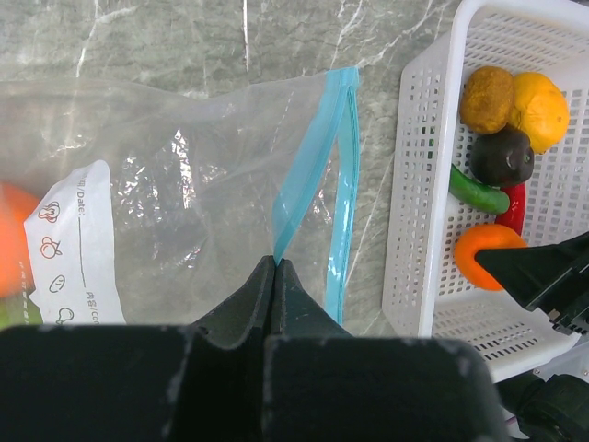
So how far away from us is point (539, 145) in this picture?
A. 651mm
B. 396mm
B. 396mm
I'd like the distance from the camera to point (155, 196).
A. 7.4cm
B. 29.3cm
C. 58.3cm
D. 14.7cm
B. 29.3cm
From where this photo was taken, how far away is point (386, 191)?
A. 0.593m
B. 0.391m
B. 0.391m
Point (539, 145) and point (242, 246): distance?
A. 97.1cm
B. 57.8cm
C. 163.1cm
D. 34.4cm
D. 34.4cm
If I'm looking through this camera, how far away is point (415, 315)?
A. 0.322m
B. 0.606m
A. 0.322m
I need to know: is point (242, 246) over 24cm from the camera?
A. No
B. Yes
B. Yes
